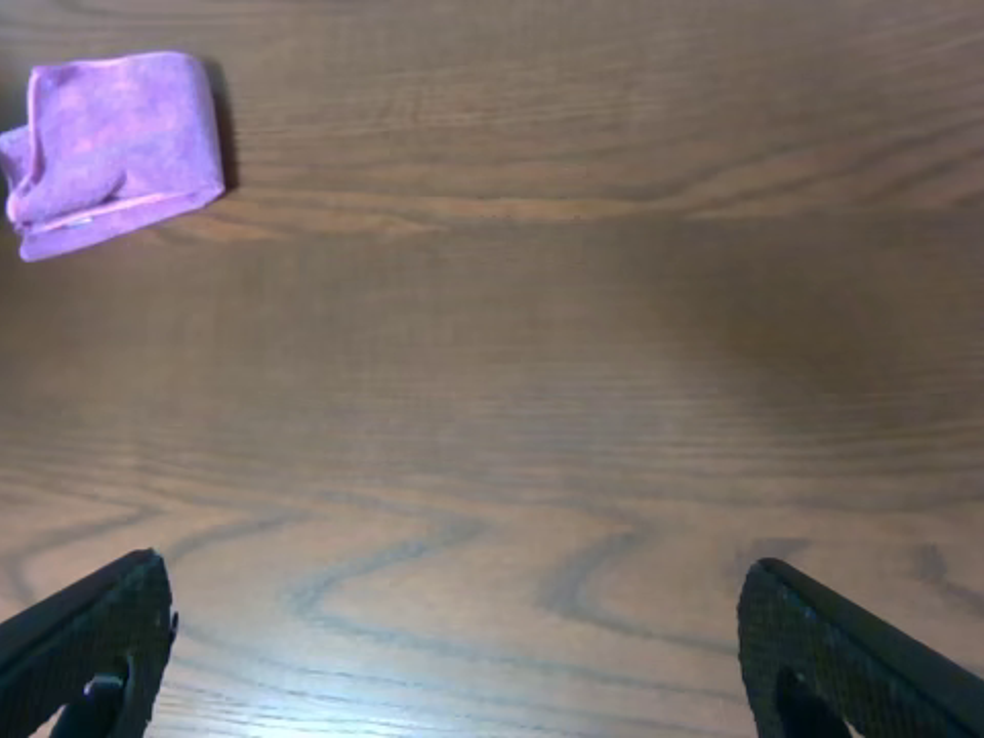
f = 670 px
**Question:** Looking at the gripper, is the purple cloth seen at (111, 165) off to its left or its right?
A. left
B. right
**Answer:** A. left

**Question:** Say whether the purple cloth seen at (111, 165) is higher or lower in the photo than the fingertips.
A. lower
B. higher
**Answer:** B. higher

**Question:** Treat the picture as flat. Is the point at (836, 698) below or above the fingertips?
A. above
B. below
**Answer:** B. below

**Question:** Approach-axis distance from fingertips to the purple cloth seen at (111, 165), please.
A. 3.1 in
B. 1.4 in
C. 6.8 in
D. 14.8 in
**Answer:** D. 14.8 in

